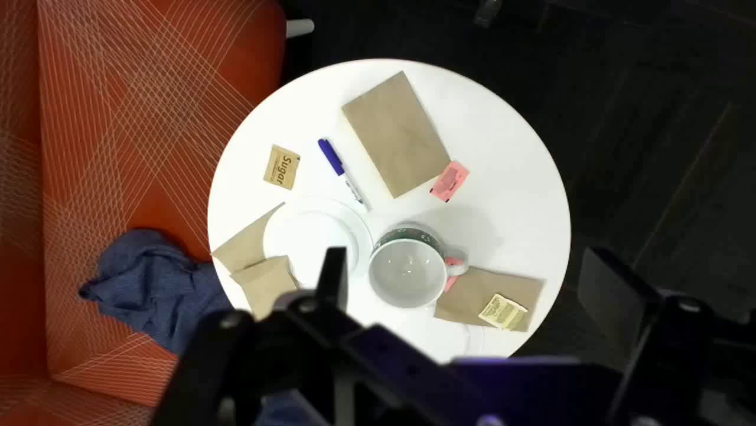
- Estimate depth: the brown napkin near <387, 117>.
- Approximately 64.9 centimeters.
- What width must the gripper clear to close on the brown napkin near <387, 117>?
- Looks like 10.5 centimeters.
- What's your best estimate of how long the brown napkin near <387, 117> is?
- It measures roughly 16.1 centimeters.
